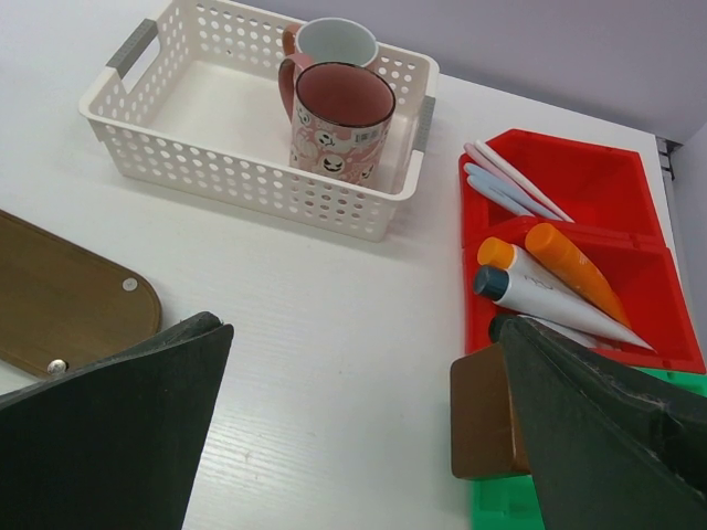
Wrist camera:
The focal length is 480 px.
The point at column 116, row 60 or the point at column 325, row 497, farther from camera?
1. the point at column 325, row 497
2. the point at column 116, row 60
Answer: 2. the point at column 116, row 60
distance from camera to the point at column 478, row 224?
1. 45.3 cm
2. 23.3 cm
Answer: 1. 45.3 cm
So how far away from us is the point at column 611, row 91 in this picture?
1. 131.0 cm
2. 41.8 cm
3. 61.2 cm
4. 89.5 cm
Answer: 3. 61.2 cm
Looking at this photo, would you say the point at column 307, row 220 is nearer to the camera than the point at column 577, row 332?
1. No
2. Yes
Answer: 1. No
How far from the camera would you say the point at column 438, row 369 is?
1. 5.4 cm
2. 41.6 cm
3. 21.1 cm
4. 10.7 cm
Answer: 2. 41.6 cm
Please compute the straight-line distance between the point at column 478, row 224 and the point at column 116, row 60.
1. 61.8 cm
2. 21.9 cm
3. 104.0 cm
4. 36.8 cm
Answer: 4. 36.8 cm
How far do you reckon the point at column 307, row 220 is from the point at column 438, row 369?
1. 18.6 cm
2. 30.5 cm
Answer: 1. 18.6 cm
